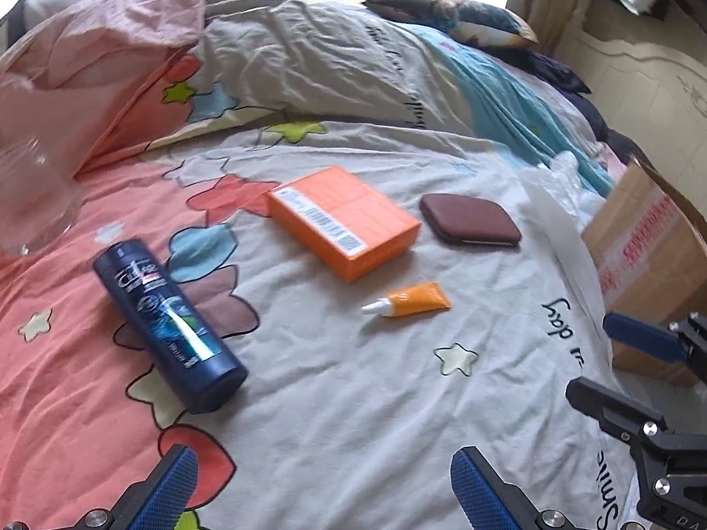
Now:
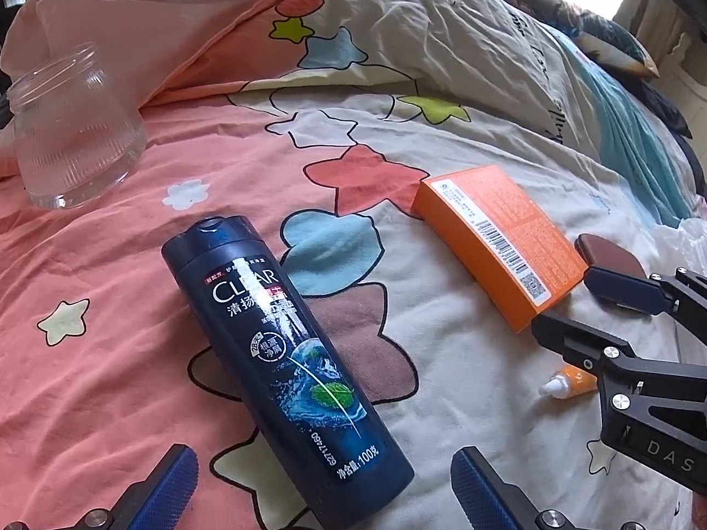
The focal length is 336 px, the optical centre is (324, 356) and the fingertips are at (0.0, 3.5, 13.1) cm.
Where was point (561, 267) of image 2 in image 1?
[384, 225]
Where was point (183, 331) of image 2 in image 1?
[110, 315]
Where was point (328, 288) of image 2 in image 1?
[198, 274]
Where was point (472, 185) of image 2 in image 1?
[308, 185]
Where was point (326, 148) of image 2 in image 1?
[204, 183]
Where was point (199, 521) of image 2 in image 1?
[120, 428]
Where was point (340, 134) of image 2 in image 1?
[215, 169]
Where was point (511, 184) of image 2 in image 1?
[347, 175]
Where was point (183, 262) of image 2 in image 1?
[102, 271]
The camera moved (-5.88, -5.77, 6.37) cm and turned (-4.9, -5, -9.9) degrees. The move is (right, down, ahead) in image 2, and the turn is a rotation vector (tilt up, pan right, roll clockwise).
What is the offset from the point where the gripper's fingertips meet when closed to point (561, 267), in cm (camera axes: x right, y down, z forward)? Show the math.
Match in image 1: (384, 225)
Lens distortion: too large to triangulate
Estimated depth ~ 15.2 cm
Right of the camera ~ 13.6 cm
Down from the camera ~ -5.1 cm
From the fingertips = (right, down, depth) - fingertips = (13.6, -5.1, 15.2) - (0.0, 3.5, 13.1) = (13.6, -8.6, 2.1) cm
Is that point where the fingertips would close? no
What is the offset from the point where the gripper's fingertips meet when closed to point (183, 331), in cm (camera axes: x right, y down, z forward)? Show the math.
Match in image 1: (110, 315)
Lens distortion: too large to triangulate
Estimated depth ~ 14.0 cm
Right of the camera ~ -6.2 cm
Down from the camera ~ -1.1 cm
From the fingertips = (right, down, depth) - fingertips = (-6.2, -1.1, 14.0) - (0.0, 3.5, 13.1) = (-6.2, -4.6, 0.9) cm
Is that point where the fingertips would close? no
